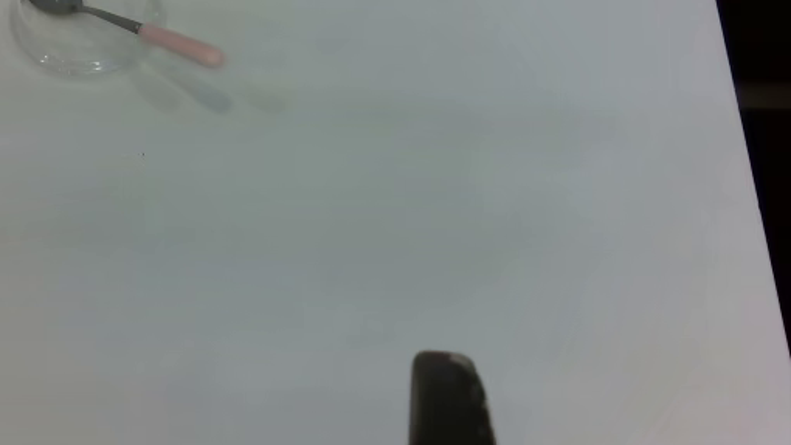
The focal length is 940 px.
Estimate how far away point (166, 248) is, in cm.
48.2
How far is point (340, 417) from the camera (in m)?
0.446
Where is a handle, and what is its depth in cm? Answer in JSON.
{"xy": [199, 51], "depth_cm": 52.9}
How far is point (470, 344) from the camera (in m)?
0.464
